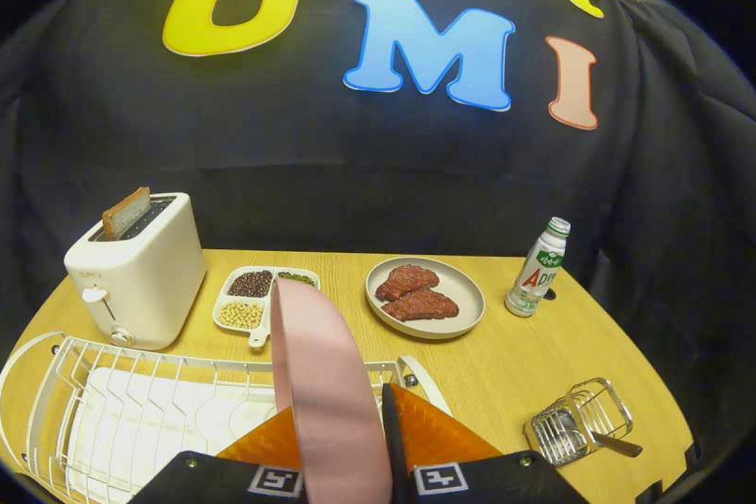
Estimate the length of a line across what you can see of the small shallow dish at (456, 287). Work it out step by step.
Physical size ≈ 21.6 cm
Edge pixels: (365, 283), (483, 312)
Size in pixels = √((483 − 365)² + (312 − 283)²) = 122 px
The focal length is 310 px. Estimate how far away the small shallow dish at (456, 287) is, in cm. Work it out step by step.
Distance from the camera = focal length × physical size ÷ size in pixels = 310 × 21.6 ÷ 122 = 54.9 cm
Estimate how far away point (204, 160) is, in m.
0.538
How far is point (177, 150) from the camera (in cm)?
51.0
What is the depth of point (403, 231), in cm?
70.2
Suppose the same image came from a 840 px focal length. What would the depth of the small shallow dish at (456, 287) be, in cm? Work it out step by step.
Distance from the camera = focal length × physical size ÷ size in pixels = 840 × 21.6 ÷ 122 = 148.7 cm
